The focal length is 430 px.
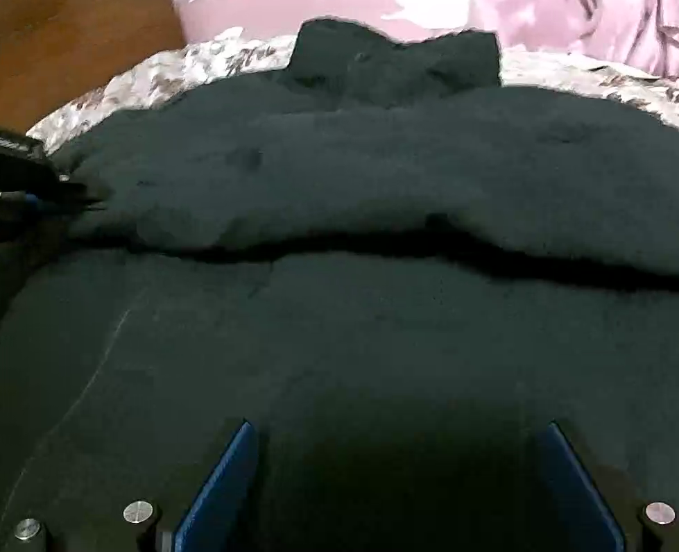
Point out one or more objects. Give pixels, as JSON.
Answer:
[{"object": "jacket", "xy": [392, 205]}]

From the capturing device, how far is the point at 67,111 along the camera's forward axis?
104.9 centimetres

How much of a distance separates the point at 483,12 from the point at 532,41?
0.170 m

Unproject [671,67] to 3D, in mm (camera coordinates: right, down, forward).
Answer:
(905, -630, 839)

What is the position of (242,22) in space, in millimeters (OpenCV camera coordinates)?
(-399, -973, 1418)

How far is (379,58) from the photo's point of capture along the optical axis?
1.520ft

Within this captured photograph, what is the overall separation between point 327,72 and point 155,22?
1.243 metres

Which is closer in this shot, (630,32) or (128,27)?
(630,32)

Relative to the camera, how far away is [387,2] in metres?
1.179

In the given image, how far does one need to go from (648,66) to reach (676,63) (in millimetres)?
96

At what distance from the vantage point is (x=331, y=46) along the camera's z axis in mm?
473

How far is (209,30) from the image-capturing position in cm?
149.1

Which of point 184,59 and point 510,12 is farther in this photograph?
point 184,59

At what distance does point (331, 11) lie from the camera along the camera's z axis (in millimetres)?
1267

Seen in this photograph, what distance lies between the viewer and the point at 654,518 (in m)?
0.059

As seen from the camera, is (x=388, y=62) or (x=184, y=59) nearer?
(x=388, y=62)

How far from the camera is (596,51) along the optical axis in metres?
0.942

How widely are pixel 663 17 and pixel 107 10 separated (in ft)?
5.501
